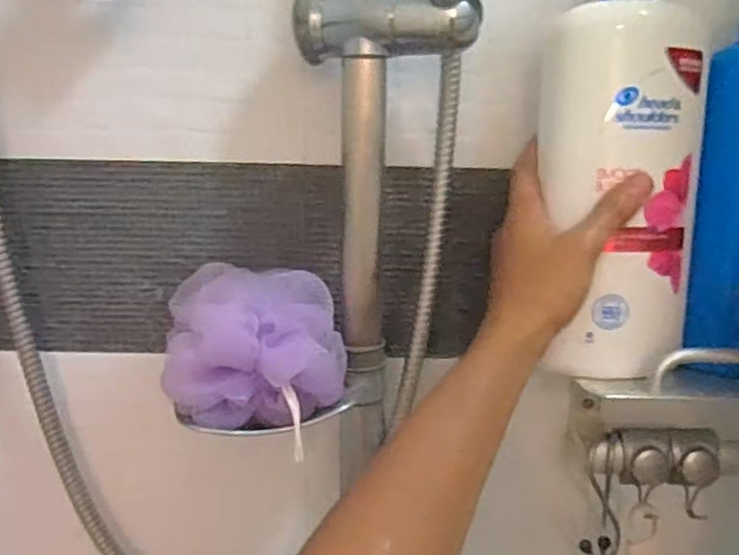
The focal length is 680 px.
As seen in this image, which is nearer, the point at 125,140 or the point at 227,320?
the point at 227,320

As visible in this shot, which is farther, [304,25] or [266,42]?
[266,42]

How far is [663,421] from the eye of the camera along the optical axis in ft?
1.75

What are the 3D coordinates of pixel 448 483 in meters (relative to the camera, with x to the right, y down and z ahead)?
(0.039, 0.101, 0.330)

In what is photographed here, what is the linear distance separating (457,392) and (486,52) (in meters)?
0.26

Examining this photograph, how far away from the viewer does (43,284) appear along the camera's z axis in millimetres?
517

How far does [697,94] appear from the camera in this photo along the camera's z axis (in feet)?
1.33

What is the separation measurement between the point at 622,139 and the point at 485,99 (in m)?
0.11

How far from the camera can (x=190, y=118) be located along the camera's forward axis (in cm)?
50.0

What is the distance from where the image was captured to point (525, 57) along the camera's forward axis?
0.48 m

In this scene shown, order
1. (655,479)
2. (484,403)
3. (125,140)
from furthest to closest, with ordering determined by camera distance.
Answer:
(125,140) > (655,479) > (484,403)

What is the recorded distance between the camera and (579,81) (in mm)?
425

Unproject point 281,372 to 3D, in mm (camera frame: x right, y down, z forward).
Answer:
(-54, 59, 418)

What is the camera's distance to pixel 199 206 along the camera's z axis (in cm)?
51.0

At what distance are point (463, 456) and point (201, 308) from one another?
190mm

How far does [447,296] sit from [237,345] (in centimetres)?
16.9

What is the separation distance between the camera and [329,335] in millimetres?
434

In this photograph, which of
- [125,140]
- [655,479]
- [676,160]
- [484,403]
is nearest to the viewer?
[484,403]

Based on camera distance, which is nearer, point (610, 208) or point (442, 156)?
point (610, 208)

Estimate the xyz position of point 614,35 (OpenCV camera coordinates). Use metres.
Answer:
(0.152, -0.150, 0.422)

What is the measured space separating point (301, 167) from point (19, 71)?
213 mm

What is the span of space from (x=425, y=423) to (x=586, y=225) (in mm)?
151

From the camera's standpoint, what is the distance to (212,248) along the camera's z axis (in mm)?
514
